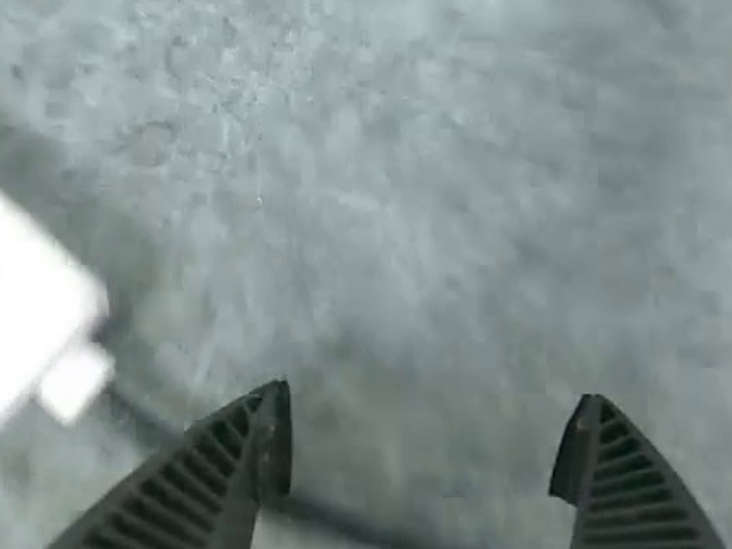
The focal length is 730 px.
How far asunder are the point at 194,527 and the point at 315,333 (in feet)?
0.198

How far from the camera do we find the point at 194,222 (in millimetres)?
145

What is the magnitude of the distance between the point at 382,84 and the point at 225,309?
0.057 meters

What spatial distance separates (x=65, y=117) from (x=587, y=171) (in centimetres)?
11.0

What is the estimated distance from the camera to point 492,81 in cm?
16.1

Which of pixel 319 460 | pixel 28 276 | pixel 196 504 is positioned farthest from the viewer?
pixel 319 460

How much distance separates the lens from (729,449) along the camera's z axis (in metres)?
0.170

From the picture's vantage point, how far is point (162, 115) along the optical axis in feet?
0.475

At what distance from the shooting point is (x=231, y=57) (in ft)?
0.487

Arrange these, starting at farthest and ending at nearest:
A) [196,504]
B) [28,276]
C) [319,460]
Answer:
[319,460], [28,276], [196,504]

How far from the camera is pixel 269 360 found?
147 mm

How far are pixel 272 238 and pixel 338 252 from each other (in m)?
0.014

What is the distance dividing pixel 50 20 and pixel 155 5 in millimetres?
20

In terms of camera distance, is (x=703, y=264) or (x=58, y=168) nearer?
(x=58, y=168)

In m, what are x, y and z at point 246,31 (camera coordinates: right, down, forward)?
(-0.024, -0.050, 0.149)

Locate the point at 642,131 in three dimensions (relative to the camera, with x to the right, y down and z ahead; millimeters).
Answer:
(62, -32, 170)

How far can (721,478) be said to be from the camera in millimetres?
169

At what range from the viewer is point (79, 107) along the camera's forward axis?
0.141m

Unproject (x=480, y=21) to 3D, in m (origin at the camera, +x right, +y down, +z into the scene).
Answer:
(0.025, -0.055, 0.161)

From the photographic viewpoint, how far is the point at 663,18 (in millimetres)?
172

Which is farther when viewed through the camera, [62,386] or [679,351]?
[679,351]

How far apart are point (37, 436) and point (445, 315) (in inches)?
3.32
